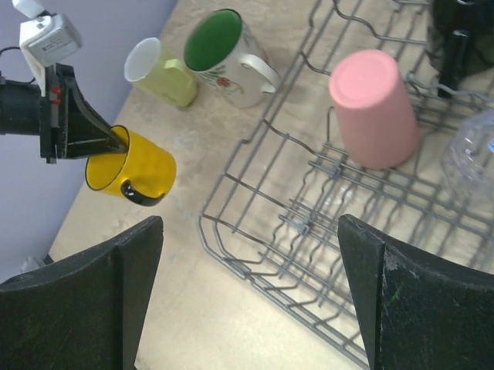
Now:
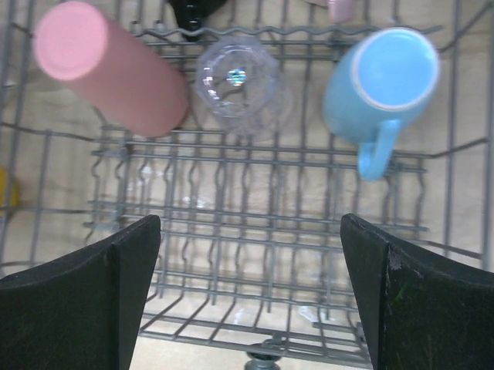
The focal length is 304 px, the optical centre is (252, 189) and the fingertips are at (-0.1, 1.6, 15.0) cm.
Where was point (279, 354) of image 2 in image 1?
out of view
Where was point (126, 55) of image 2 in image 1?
[398, 101]
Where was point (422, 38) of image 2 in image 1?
out of view
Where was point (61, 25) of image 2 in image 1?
[359, 66]
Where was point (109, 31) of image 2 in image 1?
[398, 80]
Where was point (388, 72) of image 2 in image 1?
out of view
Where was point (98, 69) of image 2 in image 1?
[375, 107]
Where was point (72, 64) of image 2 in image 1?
[356, 97]
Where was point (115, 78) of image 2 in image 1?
[381, 116]
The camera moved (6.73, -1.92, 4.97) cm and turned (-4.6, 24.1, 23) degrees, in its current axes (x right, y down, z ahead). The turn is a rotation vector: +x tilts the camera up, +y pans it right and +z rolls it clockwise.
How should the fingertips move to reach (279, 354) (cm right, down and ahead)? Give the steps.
Same point in image 1: out of view, so can't triangulate
Depth ≈ 23.0 cm
Right of the camera = (x − centre x) × depth ÷ focal length = (279 − 252) × 23.0 ÷ 304 = 2.0 cm
Down from the camera = (y − centre y) × depth ÷ focal length = (354 − 189) × 23.0 ÷ 304 = 12.5 cm
From the fingertips = (right, down, depth) − fingertips = (2.0, 12.5, 23.0) − (-0.1, 1.6, 15.0) = (2.1, 10.9, 8.0) cm
If I closed now, would that point be between the fingertips? no
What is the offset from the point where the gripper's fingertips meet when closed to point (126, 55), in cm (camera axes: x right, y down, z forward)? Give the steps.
Same point in image 1: (398, 101)
Lens distortion: small
Corrected for the turn = (398, 101) rotated by (4.6, -24.1, -23) degrees = (218, 59)
Parallax in x = 218 − 126 = 92 px
Pixels from centre = 218 − 252 = -34 px
Depth = (focal length × move right − pixels from centre × move ahead) ÷ parallax = (304 × 6.73 − (-34) × 4.97) ÷ 92 = (2045.92 − (-168.98)) ÷ 92 = 2214.9 ÷ 92 = 24.1 cm
Right of the camera = (x − centre x) × depth ÷ focal length = (126 − 252) × 24.1 ÷ 304 = -10.0 cm
Down from the camera = (y − centre y) × depth ÷ focal length = (55 − 189) × 24.1 ÷ 304 = -10.6 cm
From the fingertips = (right, down, depth) − fingertips = (-10.0, -10.6, 24.1) − (-0.1, 1.6, 15.0) = (-9.9, -12.2, 9.1) cm
If I closed now, would that point be between the fingertips? no
